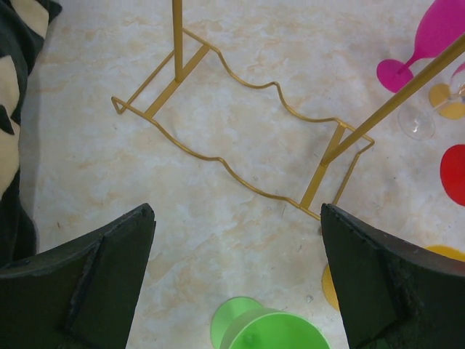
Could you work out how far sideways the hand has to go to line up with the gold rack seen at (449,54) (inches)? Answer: 5.9 inches right
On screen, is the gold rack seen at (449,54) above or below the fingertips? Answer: above
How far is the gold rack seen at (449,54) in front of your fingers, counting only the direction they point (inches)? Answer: 4.5 inches
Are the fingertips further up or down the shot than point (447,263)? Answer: up
